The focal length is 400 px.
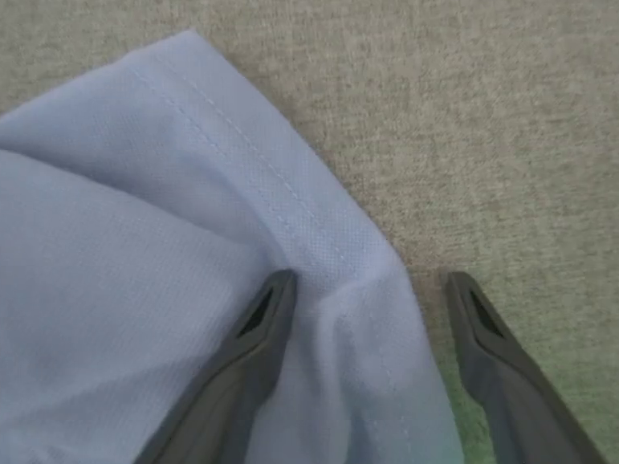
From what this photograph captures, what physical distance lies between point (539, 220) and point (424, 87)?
0.162 ft

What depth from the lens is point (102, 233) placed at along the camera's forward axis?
102 millimetres

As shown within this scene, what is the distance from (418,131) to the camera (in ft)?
0.35

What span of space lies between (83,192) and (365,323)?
2.98 inches

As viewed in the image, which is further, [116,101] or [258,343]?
[116,101]

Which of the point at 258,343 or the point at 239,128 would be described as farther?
the point at 239,128

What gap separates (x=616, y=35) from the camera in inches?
4.18

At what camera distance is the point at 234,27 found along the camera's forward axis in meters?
0.12

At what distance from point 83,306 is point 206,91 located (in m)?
0.06

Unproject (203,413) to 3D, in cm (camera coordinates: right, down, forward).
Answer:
(-1.8, 3.1, 7.0)

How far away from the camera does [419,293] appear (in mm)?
99

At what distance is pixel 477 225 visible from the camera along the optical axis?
100mm

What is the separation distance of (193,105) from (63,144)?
1.38 inches

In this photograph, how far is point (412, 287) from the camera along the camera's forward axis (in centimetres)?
9.7

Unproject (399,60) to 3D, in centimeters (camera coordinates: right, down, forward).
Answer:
(2.6, -5.0, 11.3)

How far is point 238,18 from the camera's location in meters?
0.12

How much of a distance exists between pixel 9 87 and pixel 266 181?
91mm

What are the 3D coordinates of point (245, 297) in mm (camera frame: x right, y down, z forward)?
(-15, 16, 100)

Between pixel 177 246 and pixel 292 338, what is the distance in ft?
0.12

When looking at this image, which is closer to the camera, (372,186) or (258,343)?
(258,343)

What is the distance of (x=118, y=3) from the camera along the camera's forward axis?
0.441ft
